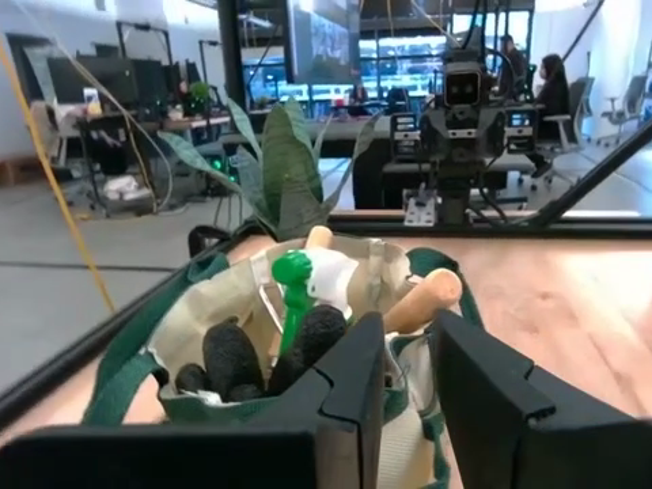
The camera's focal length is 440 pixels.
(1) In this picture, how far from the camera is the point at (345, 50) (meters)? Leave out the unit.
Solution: 1.331
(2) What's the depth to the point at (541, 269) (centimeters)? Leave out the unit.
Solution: 54.9
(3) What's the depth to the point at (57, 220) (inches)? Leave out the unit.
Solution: 163.1
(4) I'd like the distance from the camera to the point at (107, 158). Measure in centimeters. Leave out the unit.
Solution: 430.3
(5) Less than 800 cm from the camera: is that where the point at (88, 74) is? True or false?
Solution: True.
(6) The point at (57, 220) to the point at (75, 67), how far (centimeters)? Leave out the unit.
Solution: 135.4
